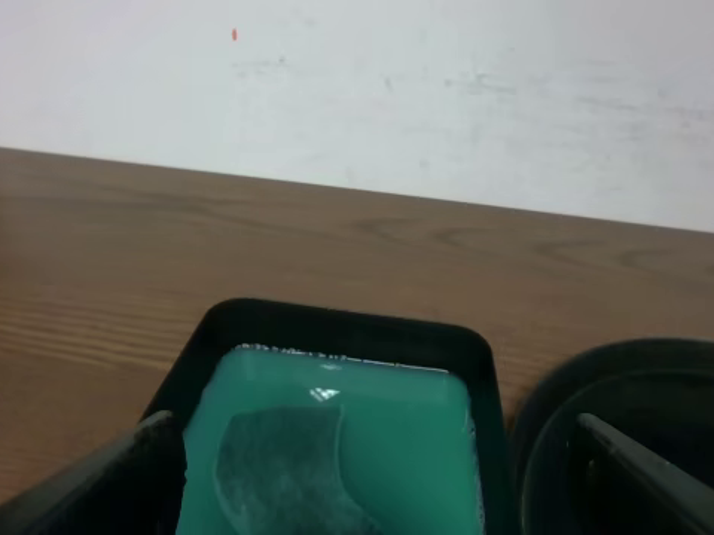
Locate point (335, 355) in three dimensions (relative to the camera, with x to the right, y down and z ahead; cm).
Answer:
(-1.5, 6.2, 34.0)

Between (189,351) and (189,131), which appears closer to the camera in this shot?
(189,351)

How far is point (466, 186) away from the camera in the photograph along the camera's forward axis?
1.969 ft

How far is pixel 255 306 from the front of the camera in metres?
0.33

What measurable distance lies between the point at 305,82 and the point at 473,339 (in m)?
0.38

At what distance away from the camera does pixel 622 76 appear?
51.8 cm

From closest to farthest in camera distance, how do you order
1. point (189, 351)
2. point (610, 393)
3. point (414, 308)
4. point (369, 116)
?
1. point (189, 351)
2. point (610, 393)
3. point (414, 308)
4. point (369, 116)

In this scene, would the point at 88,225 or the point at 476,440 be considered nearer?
the point at 476,440

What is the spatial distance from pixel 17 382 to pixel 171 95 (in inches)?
15.29

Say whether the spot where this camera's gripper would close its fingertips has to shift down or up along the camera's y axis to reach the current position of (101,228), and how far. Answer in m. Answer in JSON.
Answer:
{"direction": "up", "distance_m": 0.073}

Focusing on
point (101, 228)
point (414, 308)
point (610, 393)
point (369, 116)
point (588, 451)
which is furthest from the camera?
point (369, 116)

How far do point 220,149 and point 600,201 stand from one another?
1.569ft

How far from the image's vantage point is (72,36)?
56.0 centimetres

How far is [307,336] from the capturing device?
338mm

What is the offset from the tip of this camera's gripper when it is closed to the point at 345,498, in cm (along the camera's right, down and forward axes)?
(-0.8, 7.7, 13.6)

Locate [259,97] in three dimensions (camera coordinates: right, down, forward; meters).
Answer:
(-0.114, -0.200, 0.572)

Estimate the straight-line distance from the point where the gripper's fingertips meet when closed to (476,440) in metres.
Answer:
0.22

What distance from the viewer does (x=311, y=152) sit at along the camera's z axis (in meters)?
0.60

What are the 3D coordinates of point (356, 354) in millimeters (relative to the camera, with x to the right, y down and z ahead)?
(0, 61, 338)

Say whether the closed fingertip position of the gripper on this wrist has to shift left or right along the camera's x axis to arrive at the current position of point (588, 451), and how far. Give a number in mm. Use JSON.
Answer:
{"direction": "right", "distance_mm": 38}

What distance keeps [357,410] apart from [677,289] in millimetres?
373

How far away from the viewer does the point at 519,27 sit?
0.51 metres

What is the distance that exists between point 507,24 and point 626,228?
28.6 cm

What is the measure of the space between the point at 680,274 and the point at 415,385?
362 mm

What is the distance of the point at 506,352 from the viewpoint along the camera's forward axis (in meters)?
0.37

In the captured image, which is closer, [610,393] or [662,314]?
[610,393]

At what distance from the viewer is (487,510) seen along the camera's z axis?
0.25 meters
